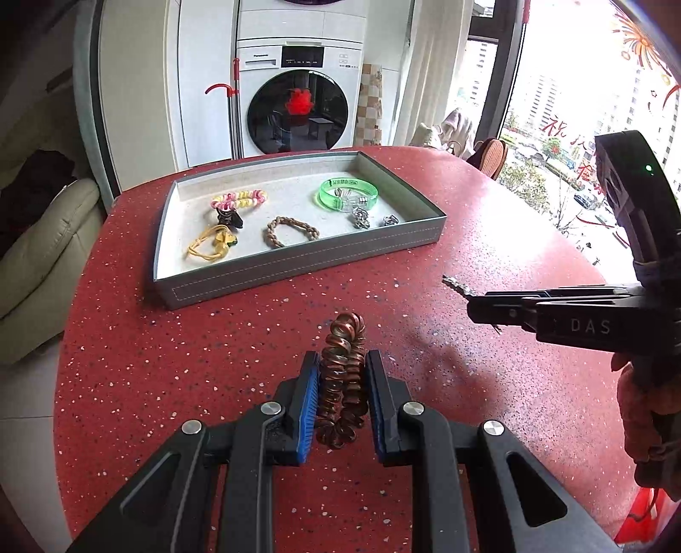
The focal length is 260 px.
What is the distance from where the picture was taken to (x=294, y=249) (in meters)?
0.207

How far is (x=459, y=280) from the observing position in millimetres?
250

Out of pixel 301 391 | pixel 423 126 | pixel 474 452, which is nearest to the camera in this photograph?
pixel 474 452

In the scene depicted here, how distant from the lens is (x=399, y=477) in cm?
12.8

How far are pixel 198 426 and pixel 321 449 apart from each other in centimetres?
9.7

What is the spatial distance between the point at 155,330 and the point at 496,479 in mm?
237

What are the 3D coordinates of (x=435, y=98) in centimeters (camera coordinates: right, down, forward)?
(42.5, -89.2, 92.3)

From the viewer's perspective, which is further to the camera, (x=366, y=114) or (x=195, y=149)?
(x=366, y=114)

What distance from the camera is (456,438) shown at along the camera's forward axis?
6.6 centimetres

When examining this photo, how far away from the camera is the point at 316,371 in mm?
105

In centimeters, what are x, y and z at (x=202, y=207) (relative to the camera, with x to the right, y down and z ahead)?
(-18.6, -11.1, 29.9)

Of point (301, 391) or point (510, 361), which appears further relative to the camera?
point (510, 361)

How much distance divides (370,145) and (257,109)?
67.6cm

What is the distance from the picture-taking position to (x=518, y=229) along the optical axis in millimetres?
346

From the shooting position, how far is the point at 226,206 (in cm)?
26.0

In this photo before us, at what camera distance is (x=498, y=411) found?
159 millimetres

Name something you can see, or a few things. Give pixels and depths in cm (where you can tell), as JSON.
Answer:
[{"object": "grey tray", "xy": [298, 266], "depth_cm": 22.4}, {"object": "clip", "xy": [458, 285]}, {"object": "sofa", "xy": [38, 247]}, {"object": "brown spiral hair tie", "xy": [343, 374]}, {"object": "washing machine", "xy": [296, 102], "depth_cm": 97.7}]

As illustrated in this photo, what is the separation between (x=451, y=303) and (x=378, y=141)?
140.7 cm
